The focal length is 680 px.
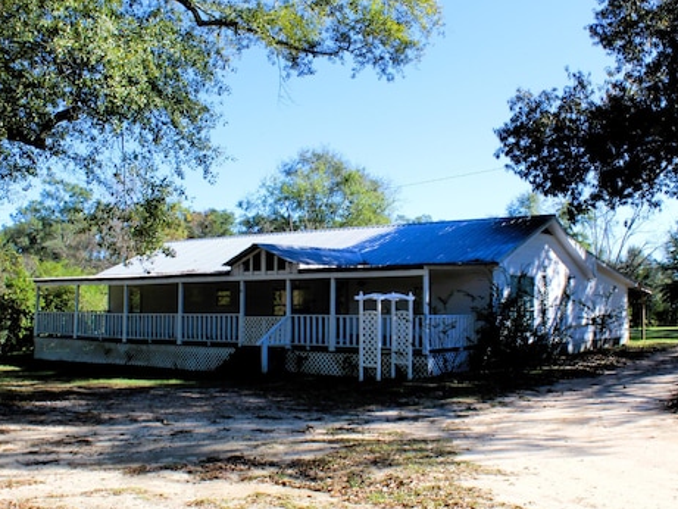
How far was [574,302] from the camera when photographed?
24.7 metres

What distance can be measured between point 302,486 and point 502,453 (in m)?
2.87

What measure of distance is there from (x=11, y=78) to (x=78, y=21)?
1525 millimetres

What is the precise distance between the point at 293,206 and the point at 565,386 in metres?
42.4

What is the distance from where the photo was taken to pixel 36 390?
15.9 m

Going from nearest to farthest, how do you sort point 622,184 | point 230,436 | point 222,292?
point 230,436, point 622,184, point 222,292

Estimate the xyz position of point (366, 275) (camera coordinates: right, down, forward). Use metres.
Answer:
(0.74, 0.57, 18.02)

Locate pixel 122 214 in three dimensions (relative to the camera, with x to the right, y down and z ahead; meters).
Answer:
(-4.91, -0.92, 15.28)

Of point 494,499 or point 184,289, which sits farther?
point 184,289

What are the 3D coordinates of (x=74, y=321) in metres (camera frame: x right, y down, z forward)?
(-9.91, 2.51, 25.08)

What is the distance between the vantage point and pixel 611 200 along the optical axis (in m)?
20.7

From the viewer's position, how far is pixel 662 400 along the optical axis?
41.8ft

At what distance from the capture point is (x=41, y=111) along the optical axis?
37.8 ft

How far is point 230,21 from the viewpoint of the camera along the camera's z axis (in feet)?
54.1

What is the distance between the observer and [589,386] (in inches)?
605

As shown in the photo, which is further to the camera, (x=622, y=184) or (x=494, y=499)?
(x=622, y=184)

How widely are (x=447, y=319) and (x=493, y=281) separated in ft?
7.22

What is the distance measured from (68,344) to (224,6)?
1494cm

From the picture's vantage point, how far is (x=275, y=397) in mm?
14098

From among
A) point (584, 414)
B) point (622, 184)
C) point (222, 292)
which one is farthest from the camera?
point (222, 292)

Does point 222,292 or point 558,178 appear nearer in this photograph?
point 558,178

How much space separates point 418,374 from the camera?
672 inches

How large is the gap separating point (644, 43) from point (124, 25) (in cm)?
1387
